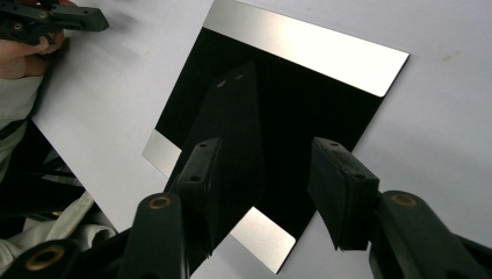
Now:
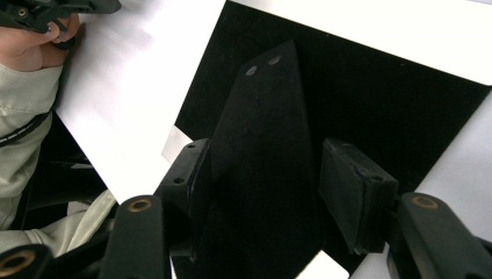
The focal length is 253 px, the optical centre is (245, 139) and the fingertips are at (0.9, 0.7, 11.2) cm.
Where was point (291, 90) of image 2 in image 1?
[251, 98]
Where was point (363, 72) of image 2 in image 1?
[304, 86]
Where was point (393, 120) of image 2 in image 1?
[324, 121]
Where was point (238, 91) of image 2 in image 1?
[210, 99]
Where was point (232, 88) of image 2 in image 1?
[206, 97]
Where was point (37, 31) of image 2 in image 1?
[28, 44]
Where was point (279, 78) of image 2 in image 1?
[242, 89]
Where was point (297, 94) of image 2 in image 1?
[255, 102]
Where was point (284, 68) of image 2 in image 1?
[246, 81]
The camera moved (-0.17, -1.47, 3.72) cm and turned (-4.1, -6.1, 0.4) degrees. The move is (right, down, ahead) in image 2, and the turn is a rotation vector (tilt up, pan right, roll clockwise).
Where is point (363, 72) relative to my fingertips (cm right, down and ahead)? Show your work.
Match in image 1: (304, 86)
Lens distortion: small
With the camera's turn undone = (304, 86) rotated by (4.1, 6.1, -0.4) degrees = (334, 64)
Disparity in x = 334 - 363 = -29 px
Pixels from centre = 334 - 245 = 89 px
Depth = (focal length * move right - pixels from centre * move ahead) / disparity = (253 * (-0.17) - 89 * 3.72) / (-29) = (-43.01 - 331.08) / (-29) = -374.09 / (-29) = 12.9 cm
Right of the camera = (x - centre x) * depth / focal length = (363 - 245) * 12.9 / 253 = 6.0 cm
Down from the camera = (y - centre y) * depth / focal length = (72 - 139) * 12.9 / 253 = -3.4 cm
From the fingertips = (right, down, depth) - fingertips = (6.0, -3.4, 12.9) - (0.9, 0.7, 11.2) = (5.1, -4.1, 1.7) cm
Between the fingers? no
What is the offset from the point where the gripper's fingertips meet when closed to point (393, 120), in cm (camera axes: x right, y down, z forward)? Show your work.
Match in image 1: (324, 121)
Lens distortion: small
With the camera's turn undone = (324, 121) rotated by (4.1, 6.1, -0.4) degrees = (355, 101)
Disparity in x = 355 - 393 = -38 px
Pixels from centre = 355 - 245 = 110 px
Depth = (focal length * move right - pixels from centre * move ahead) / disparity = (253 * (-0.17) - 110 * 3.72) / (-38) = (-43.01 - 409.2) / (-38) = -452.21 / (-38) = 11.9 cm
Right of the camera = (x - centre x) * depth / focal length = (393 - 245) * 11.9 / 253 = 7.0 cm
Down from the camera = (y - centre y) * depth / focal length = (120 - 139) * 11.9 / 253 = -0.9 cm
From the fingertips = (right, down, depth) - fingertips = (7.0, -0.9, 11.9) - (0.9, 0.7, 11.2) = (6.1, -1.6, 0.7) cm
Between the fingers? no
